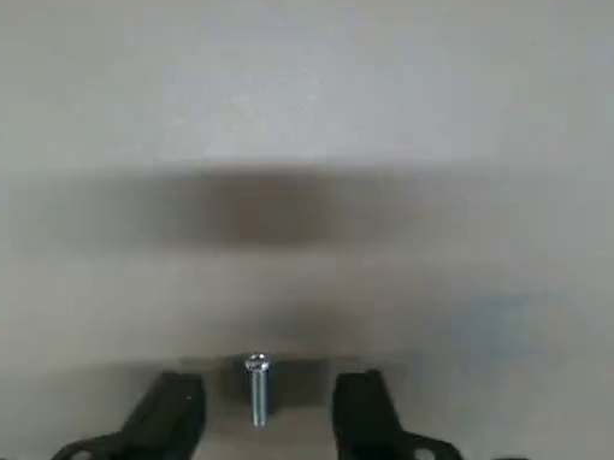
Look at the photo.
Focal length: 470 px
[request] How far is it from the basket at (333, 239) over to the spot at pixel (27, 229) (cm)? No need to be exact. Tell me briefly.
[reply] I can't tell, because I don't see any basket.
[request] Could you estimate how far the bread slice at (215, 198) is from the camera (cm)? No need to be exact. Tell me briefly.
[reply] I can't find the bread slice in this picture.
